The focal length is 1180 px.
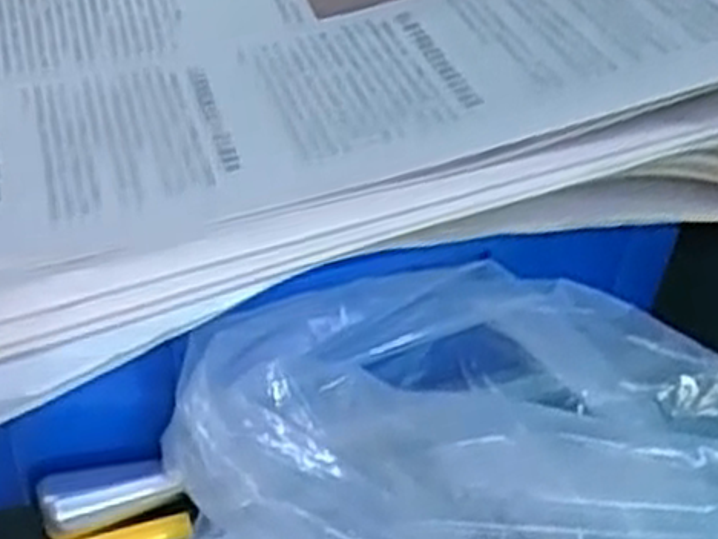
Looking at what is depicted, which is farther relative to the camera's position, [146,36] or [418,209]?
[146,36]

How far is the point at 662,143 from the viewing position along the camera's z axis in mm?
350

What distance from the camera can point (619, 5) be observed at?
0.388 m

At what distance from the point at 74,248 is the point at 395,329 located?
0.342ft

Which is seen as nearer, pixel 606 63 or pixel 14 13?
pixel 606 63

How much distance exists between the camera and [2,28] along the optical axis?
0.423 metres

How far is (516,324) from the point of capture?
1.231 ft

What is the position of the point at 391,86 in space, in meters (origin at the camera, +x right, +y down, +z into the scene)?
(0.010, -0.058, 0.380)

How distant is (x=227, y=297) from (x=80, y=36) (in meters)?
0.152

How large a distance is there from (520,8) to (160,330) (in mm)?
173

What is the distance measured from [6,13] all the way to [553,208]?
0.217 metres

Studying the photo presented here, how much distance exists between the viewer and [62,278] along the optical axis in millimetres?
316

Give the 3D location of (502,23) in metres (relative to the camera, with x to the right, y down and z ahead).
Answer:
(0.047, -0.081, 0.400)

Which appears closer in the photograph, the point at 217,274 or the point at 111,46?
the point at 217,274

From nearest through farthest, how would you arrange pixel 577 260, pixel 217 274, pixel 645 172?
pixel 217 274 < pixel 645 172 < pixel 577 260

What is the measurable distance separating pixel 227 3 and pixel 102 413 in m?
0.156

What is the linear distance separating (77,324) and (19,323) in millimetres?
16

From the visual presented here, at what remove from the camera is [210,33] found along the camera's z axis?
41.7 centimetres

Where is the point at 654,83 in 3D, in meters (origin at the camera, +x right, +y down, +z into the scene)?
(0.084, -0.053, 0.349)

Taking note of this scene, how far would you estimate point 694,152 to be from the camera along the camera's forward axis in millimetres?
355

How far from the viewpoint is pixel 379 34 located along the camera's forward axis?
0.408m

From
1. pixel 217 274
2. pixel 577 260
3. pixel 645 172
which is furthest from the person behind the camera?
pixel 577 260

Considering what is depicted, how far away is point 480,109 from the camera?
0.360 meters
